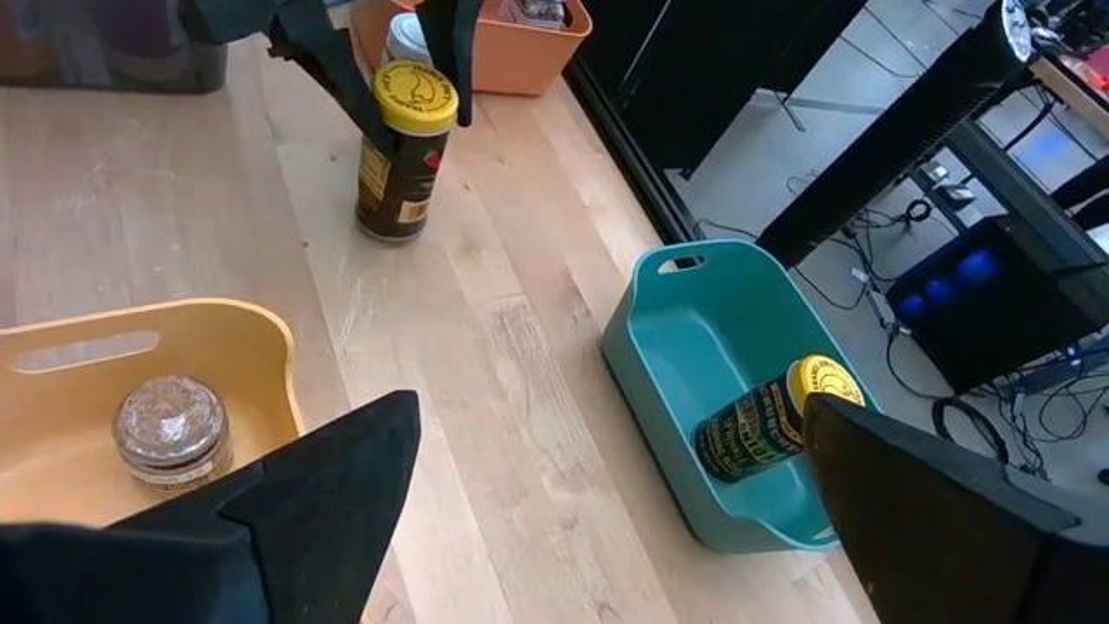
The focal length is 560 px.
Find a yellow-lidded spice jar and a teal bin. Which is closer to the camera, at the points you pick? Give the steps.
Yellow-lidded spice jar: at (749, 439), depth ≈ 35.2 cm
Teal bin: at (714, 323), depth ≈ 46.1 cm
Depths: 35.2 < 46.1
Answer: yellow-lidded spice jar
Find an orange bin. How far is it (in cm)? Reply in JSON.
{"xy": [522, 52], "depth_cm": 49.6}
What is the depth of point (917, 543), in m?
0.08
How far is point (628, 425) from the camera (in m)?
0.39
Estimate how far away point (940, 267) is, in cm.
208.8
